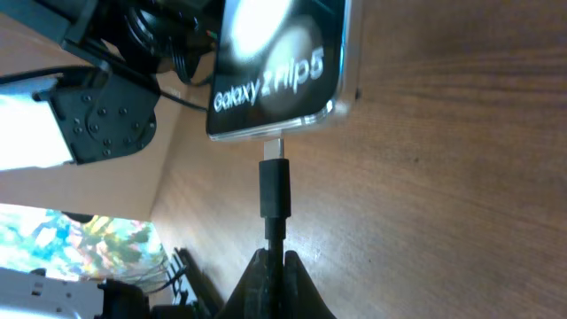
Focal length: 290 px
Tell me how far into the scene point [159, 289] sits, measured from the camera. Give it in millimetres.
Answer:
516 millimetres
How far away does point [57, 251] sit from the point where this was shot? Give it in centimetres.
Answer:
226.7 centimetres
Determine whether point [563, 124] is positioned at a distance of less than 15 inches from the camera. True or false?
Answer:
True
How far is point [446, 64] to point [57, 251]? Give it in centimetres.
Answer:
291.1 centimetres
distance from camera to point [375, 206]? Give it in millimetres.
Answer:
255 millimetres
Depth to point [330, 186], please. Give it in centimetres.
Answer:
30.5 centimetres
